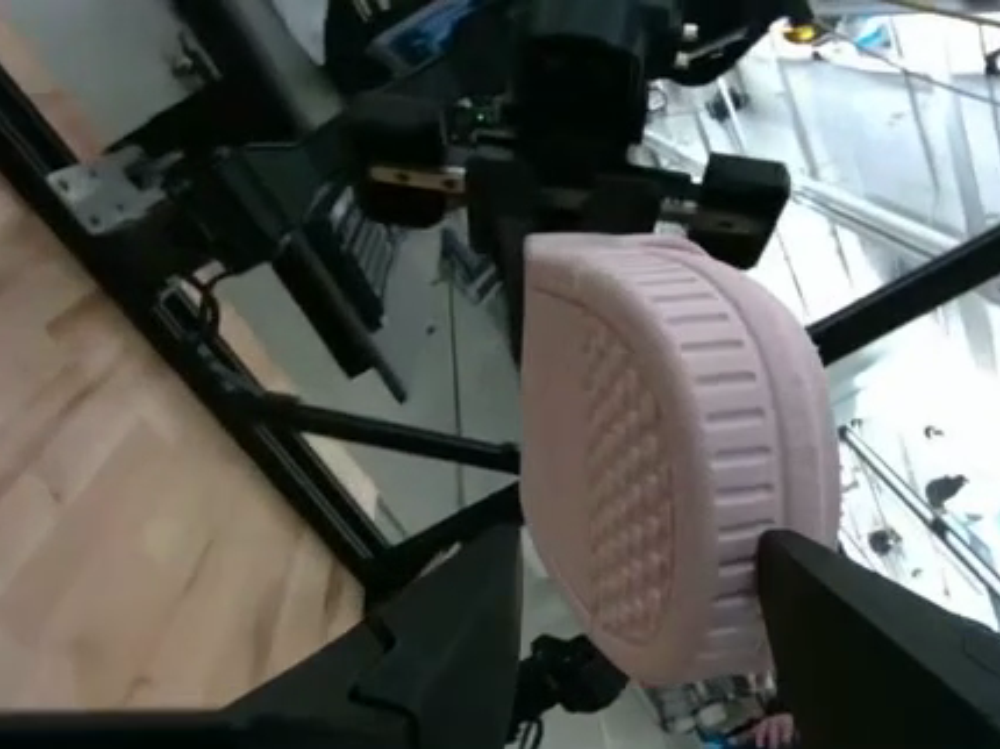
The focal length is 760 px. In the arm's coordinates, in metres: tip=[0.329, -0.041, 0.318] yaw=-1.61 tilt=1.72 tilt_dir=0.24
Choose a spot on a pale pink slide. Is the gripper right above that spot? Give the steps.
Pale pink slide: at (738, 443)
Spot straight below the gripper: (646, 557)
Error right in the image ≈ -0.008 m (measured in the arm's xy plane; from this camera angle, the point appears right of the landing spot)
Error up in the image ≈ 0.000 m
Image right, in the arm's axes = (cos(yaw), sin(yaw)) = (cos(-1.61), sin(-1.61)) = (-0.039, -0.999)
Image up, in the arm's axes = (-sin(yaw), cos(yaw)) = (0.999, -0.039)
Move = error right × image right + error up × image up = -0.008 × (-0.039, -0.999) + 0.000 × (0.999, -0.039) = (0.000, 0.008) m
New position = tip + move = (0.329, -0.041) + (0.000, 0.008) = (0.329, -0.033) m
Distance to move = √(0.000² + 0.008²) = 0.008 m
Lined up (within 0.02 m)? 0.008 < 0.02, so yes
